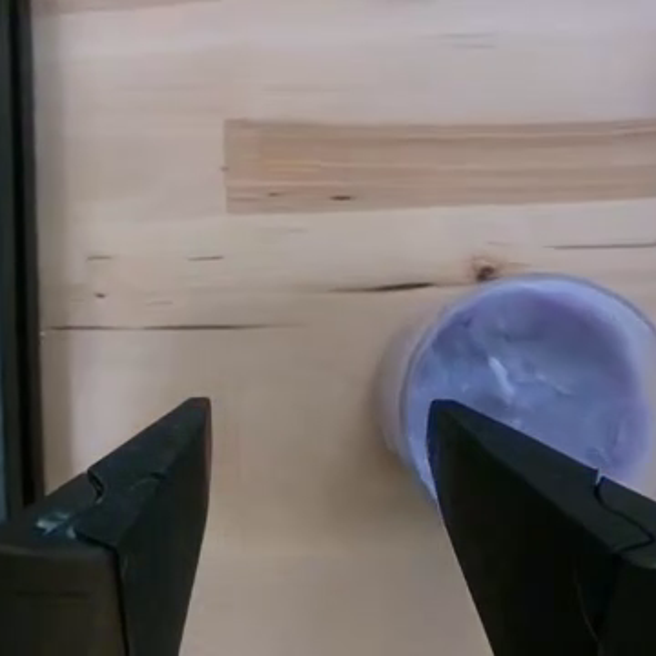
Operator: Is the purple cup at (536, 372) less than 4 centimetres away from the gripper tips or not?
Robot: no
